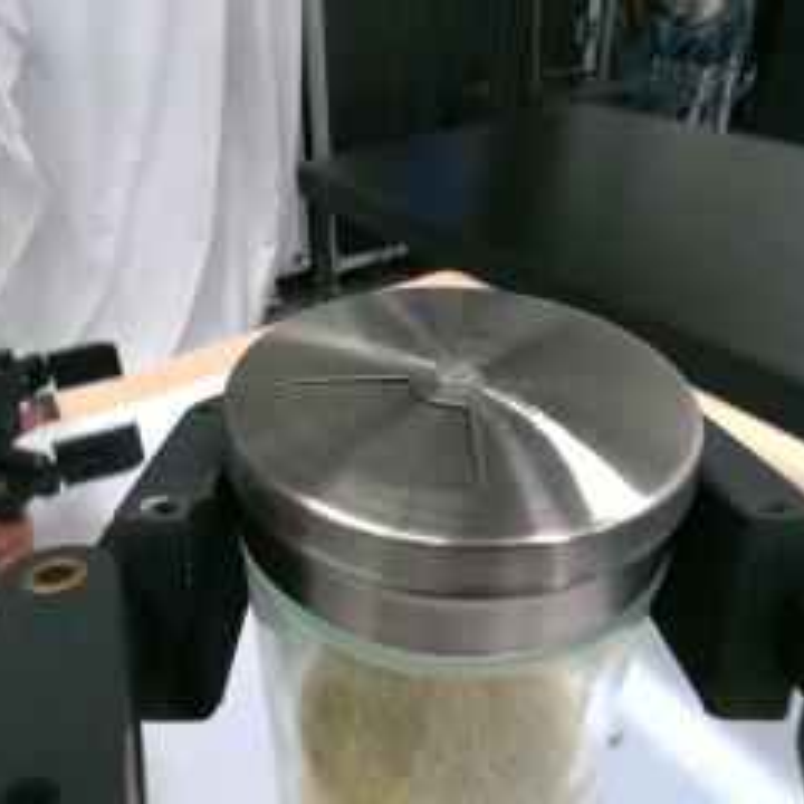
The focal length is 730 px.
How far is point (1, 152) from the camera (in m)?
1.470
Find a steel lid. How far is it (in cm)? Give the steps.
Location: (470, 427)
Edge pixels: (229, 472), (691, 472)
Size in pixels = 691 − 229 = 462 px
Real size ≈ 4.6 cm
Distance = focal length × real size / size in pixels = 730 × 4.6 / 462 = 7.3 cm
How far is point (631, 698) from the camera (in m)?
0.342
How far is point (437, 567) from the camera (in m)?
0.065
